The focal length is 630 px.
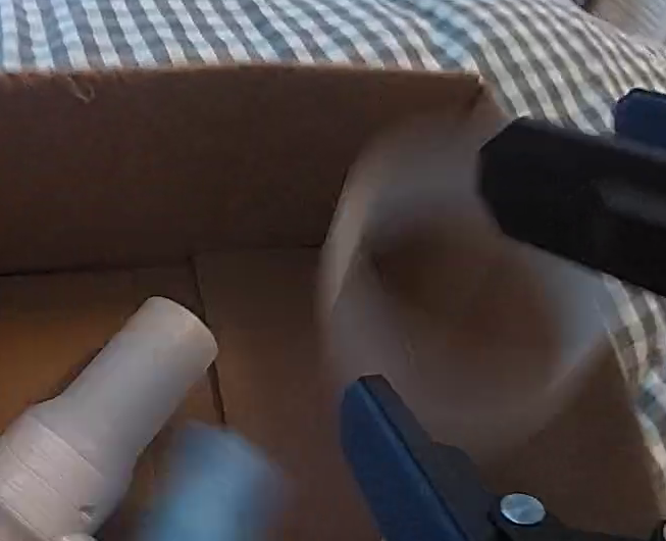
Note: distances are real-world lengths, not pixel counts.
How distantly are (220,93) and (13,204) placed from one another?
79mm

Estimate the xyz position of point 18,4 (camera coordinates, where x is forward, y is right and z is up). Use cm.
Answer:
(32.9, -18.8, 16.7)

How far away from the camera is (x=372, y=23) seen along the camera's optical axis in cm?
36.4

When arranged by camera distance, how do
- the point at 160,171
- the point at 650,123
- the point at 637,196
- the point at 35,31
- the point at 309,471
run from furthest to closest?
the point at 35,31 > the point at 309,471 > the point at 160,171 > the point at 650,123 > the point at 637,196

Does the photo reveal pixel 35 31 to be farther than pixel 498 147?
Yes

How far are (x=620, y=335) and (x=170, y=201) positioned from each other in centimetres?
22.5

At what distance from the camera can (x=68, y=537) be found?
15.4cm

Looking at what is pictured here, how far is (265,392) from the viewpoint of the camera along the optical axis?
0.234 m

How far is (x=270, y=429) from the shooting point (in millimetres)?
227

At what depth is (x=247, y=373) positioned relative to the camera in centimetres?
23.5

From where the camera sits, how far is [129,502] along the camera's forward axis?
7.70 inches

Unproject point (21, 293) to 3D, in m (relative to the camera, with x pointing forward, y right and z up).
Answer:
(0.219, -0.118, -0.010)

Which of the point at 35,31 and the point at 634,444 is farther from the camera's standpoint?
the point at 35,31

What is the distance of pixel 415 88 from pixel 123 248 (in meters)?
0.123

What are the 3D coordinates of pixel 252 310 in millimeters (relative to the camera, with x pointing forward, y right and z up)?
(250, -32, -16)

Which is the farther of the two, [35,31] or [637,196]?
[35,31]

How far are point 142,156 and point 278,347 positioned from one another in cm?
9.5

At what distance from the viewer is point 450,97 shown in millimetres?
216

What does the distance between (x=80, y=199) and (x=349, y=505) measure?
0.482ft

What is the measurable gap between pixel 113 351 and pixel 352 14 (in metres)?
0.271

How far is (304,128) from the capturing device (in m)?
0.207

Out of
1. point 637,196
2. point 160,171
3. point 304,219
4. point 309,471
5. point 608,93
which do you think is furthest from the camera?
point 608,93

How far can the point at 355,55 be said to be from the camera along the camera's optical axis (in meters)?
0.343
